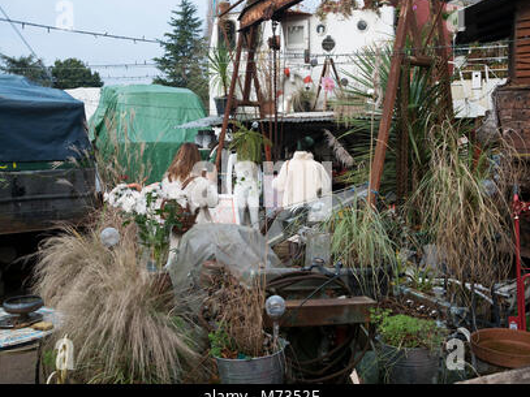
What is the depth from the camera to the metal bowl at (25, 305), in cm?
344.9
